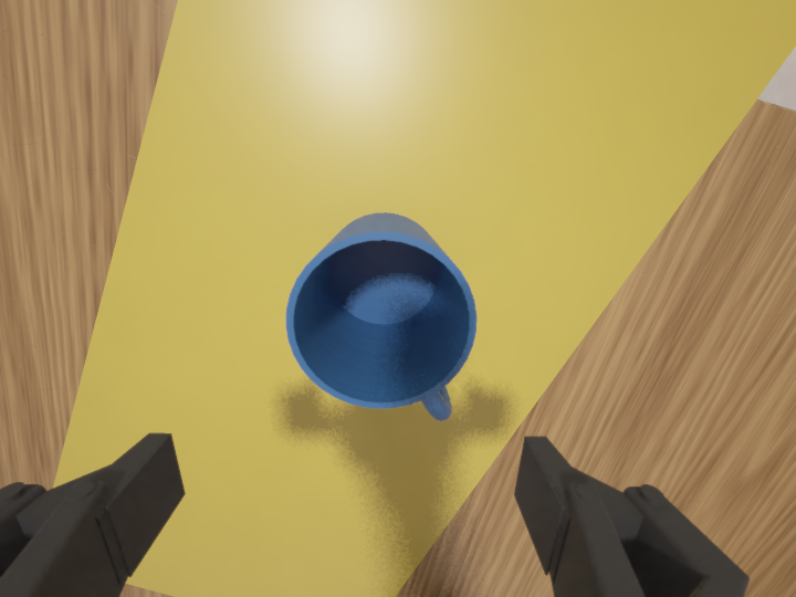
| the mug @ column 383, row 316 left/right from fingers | right 7 millimetres |
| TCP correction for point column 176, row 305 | left 130 millimetres / up 2 millimetres |
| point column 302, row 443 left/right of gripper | left |
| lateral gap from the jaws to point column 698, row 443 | right 259 millimetres |
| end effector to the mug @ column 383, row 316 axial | 132 millimetres |
